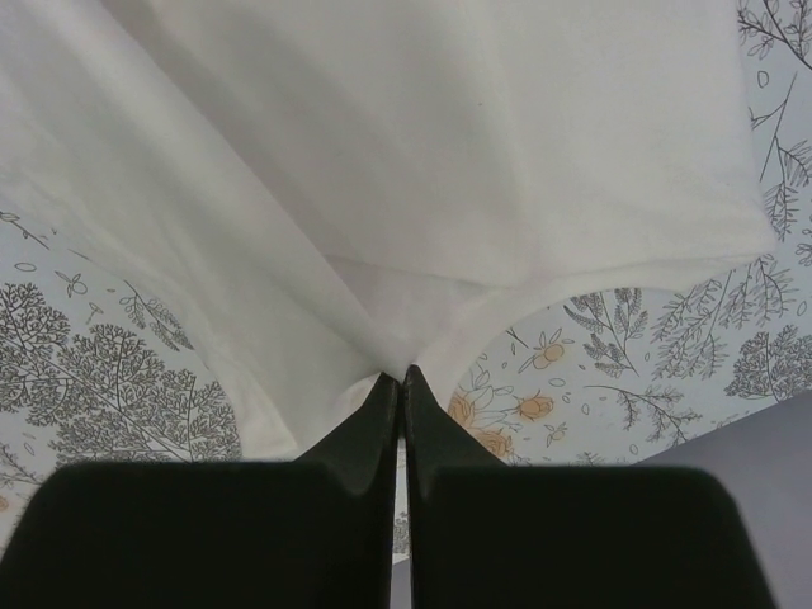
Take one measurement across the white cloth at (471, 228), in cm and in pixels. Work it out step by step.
Actual span ≈ 30.6 cm
Edge pixels: (64, 228), (769, 228)
Apparent span = 769 - 64 = 705 px
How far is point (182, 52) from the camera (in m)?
0.165
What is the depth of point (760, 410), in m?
0.310
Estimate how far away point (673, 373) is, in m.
0.276
